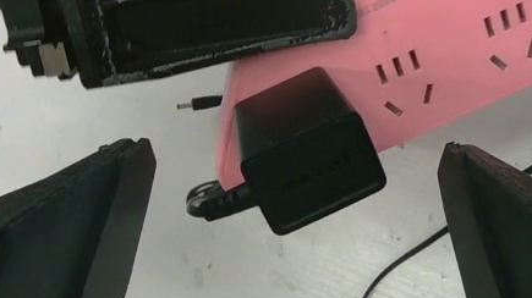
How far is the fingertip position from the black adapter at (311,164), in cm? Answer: 0.9 cm
